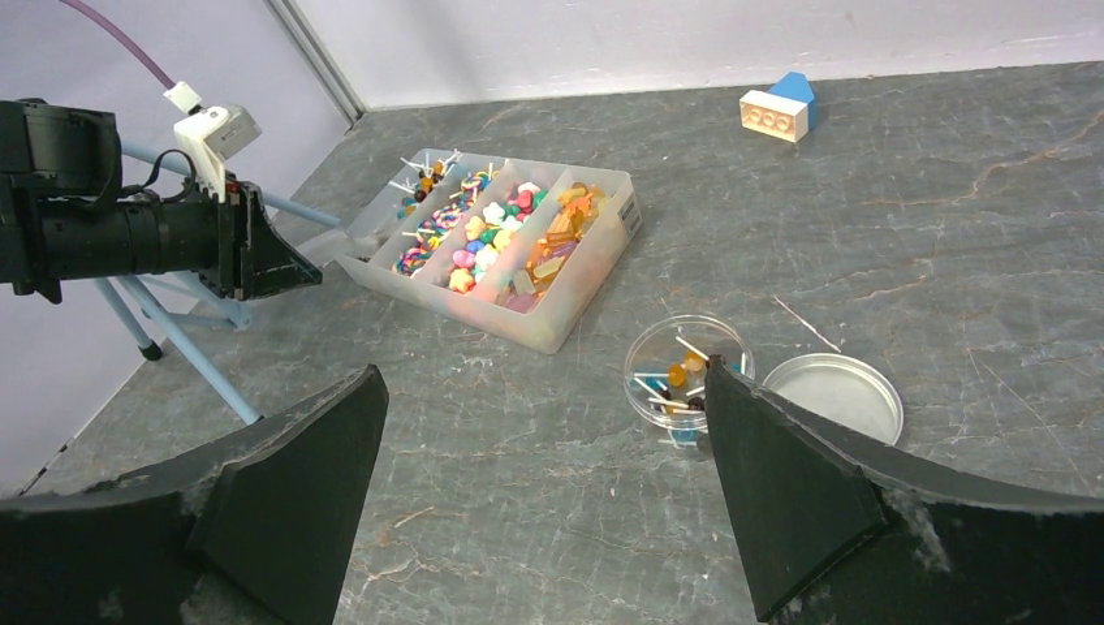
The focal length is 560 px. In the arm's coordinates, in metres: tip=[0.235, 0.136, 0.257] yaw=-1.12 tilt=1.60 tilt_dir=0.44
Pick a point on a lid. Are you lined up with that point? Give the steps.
Lid: pixel (829, 383)
Going straight down, the gripper lands at: (691, 606)
Gap right in the image ≈ 0.115 m
Gap up in the image ≈ 0.128 m
Image right, in the arm's axes = (cos(yaw), sin(yaw)) = (cos(-1.12), sin(-1.12)) = (0.436, -0.900)
Image up, in the arm's axes = (-sin(yaw), cos(yaw)) = (0.900, 0.436)
Move = gap right × image right + gap up × image up = 0.115 × (0.436, -0.900) + 0.128 × (0.900, 0.436) = (0.165, -0.048) m
Target = tip + move = (0.235, 0.136) + (0.165, -0.048) = (0.400, 0.088) m
Length of the move = √(0.165² + (-0.048)²) = 0.172 m
Lined up (within 0.02 m)? 0.172 ≥ 0.02, so no
